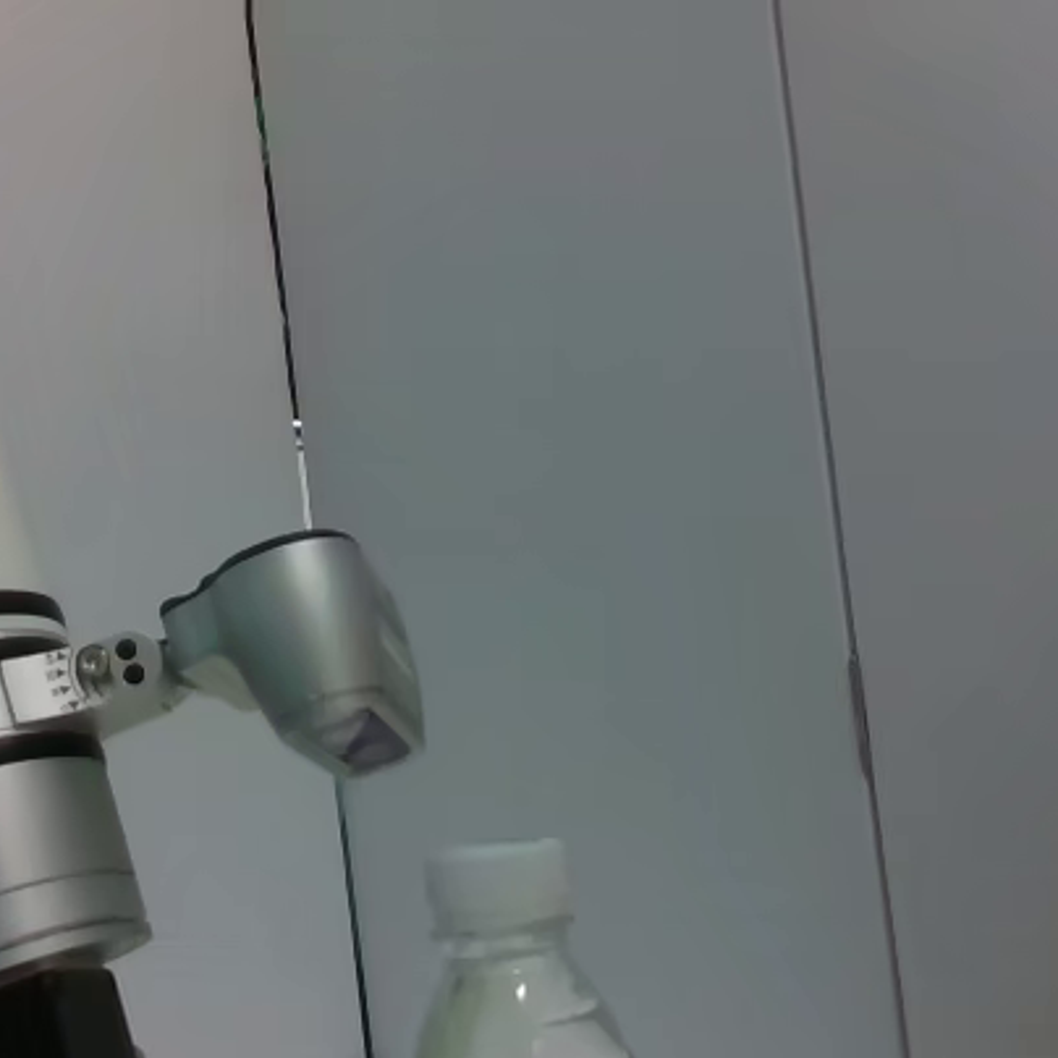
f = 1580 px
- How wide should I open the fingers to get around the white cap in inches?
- 0.7 inches
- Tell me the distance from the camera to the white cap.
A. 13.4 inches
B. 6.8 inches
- A.
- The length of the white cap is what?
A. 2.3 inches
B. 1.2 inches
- B.
